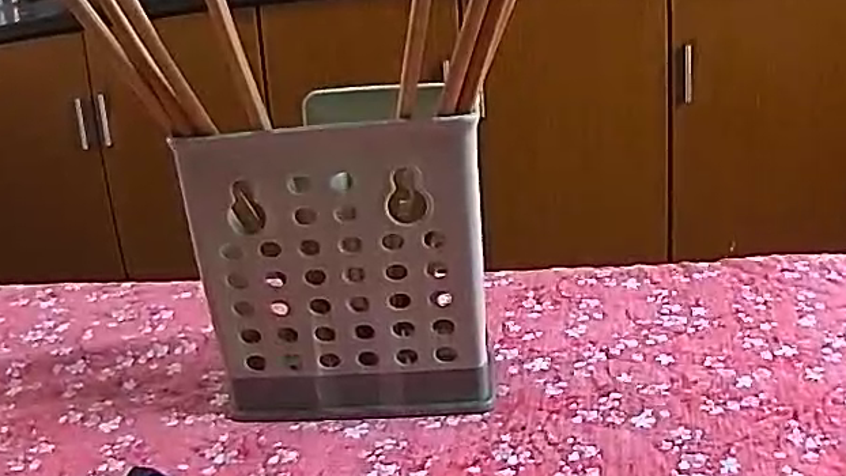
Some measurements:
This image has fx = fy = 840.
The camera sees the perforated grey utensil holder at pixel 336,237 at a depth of 34.3 cm.
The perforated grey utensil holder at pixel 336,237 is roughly 12.3 cm across.
